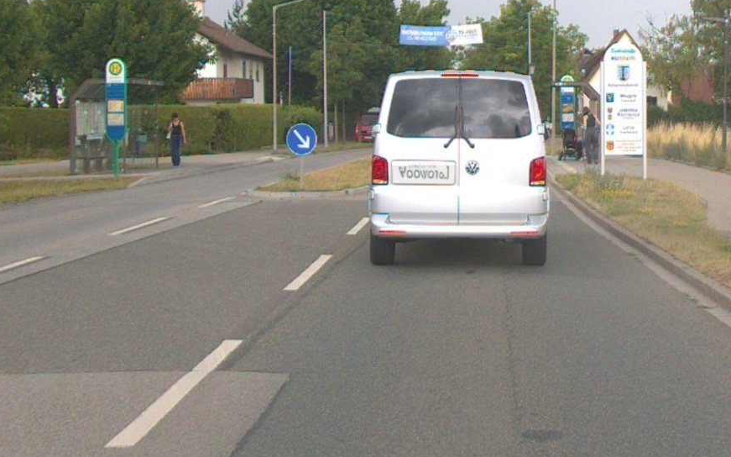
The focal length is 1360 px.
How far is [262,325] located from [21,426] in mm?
3300

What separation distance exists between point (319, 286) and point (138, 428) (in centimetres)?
588

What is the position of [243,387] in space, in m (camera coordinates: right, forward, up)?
(-0.67, 7.82, -0.84)

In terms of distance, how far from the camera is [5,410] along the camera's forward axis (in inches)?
287

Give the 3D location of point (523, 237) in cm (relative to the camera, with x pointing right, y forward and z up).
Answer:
(154, 1325, -9)

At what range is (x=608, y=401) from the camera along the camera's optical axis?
24.3 ft

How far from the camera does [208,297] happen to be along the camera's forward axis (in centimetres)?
1168

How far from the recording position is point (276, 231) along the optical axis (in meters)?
18.5

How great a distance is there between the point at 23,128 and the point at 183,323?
49.6 meters

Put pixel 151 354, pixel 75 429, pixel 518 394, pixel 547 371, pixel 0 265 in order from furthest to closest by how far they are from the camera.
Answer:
pixel 0 265, pixel 151 354, pixel 547 371, pixel 518 394, pixel 75 429

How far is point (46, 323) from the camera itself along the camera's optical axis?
34.2ft

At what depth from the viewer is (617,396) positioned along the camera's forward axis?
748cm

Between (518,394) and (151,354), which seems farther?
(151,354)

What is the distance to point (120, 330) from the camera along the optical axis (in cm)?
997

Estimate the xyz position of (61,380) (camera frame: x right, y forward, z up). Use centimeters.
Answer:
(-172, 808, -82)

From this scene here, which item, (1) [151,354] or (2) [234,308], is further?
(2) [234,308]

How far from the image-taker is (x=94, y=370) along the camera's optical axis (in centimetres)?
850

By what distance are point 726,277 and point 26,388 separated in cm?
673

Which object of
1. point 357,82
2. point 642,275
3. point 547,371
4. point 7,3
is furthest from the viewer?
point 357,82

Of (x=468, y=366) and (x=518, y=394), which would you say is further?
(x=468, y=366)

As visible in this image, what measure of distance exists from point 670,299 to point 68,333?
4.95 metres

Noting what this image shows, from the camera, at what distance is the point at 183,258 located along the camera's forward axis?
1509cm

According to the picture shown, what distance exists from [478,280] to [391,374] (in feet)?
15.6
